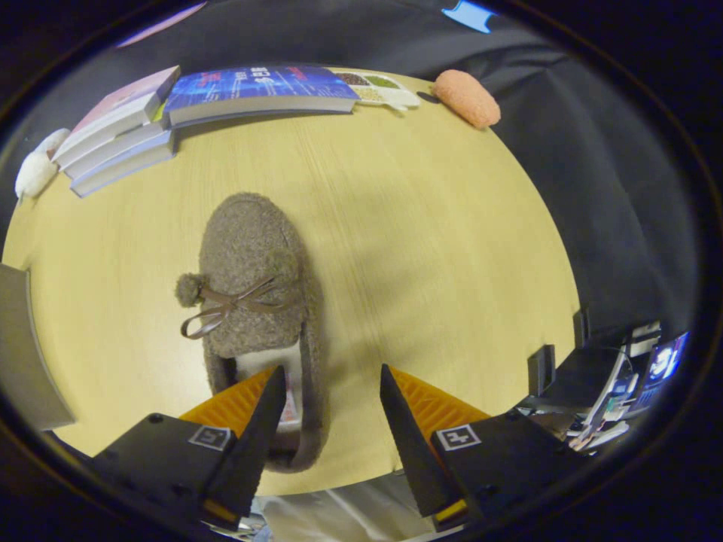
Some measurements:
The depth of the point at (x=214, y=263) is 147 millimeters.
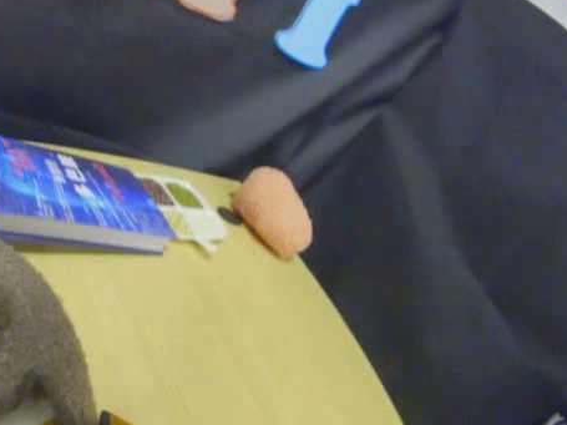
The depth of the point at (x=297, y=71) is 958 millimeters.
